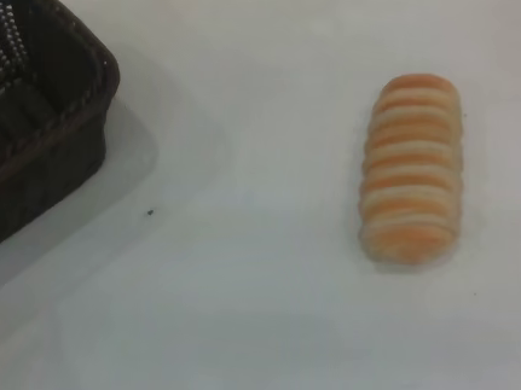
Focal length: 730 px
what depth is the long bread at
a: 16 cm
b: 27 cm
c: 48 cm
c
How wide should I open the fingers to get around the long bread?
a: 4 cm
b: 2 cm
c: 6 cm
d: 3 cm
c
